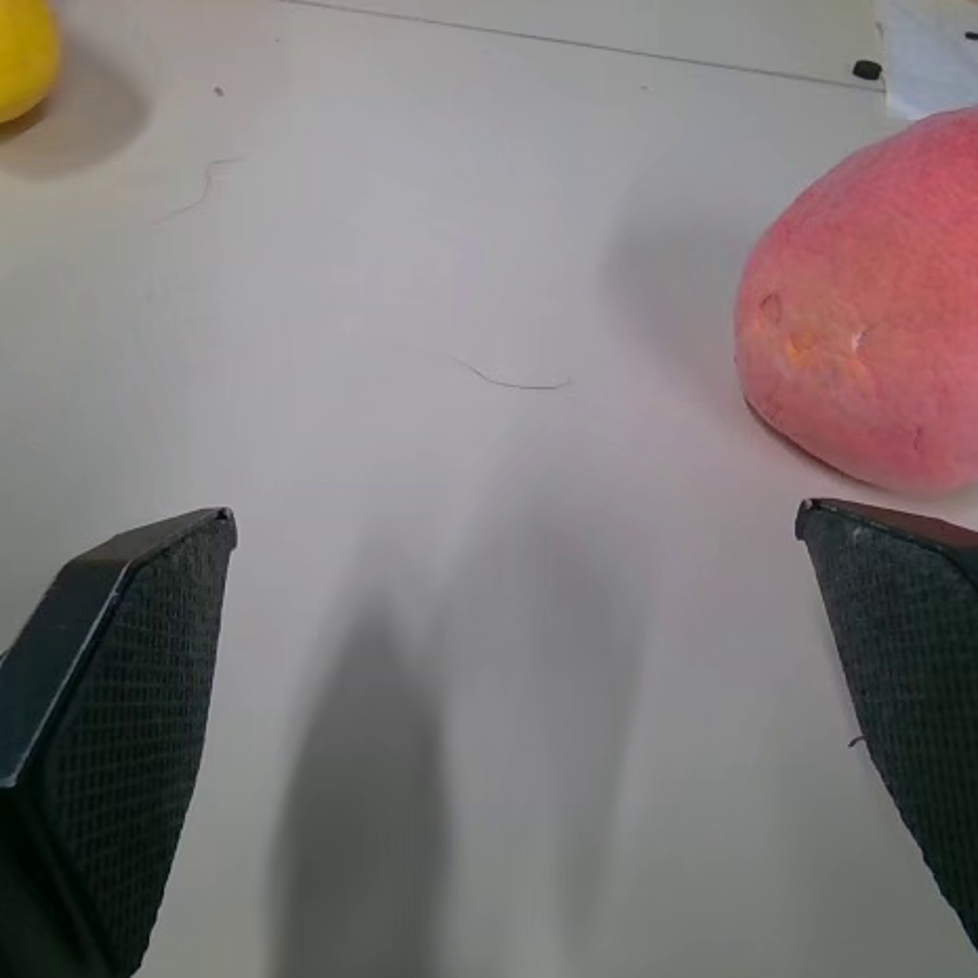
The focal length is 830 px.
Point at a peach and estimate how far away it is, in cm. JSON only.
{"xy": [939, 291], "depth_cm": 13.6}
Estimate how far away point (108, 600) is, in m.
0.069
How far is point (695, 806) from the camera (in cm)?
11.7
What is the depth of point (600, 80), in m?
0.272
